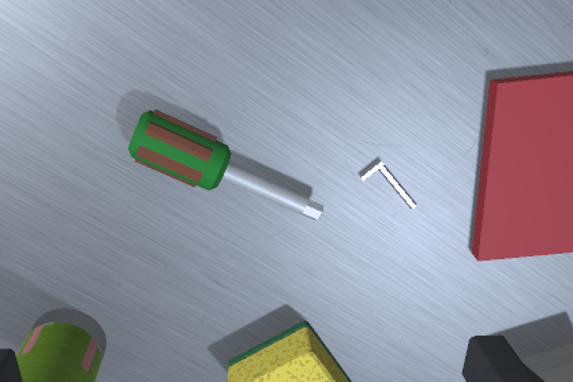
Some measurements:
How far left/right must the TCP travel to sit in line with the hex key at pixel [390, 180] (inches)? right 3.3 inches
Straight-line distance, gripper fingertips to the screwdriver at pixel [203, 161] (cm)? 16.6 centimeters
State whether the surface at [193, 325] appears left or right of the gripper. left
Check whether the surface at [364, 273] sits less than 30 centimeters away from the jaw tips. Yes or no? yes
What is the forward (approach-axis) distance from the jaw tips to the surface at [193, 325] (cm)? 19.1 centimeters
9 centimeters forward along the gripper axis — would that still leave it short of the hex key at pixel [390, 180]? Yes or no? yes
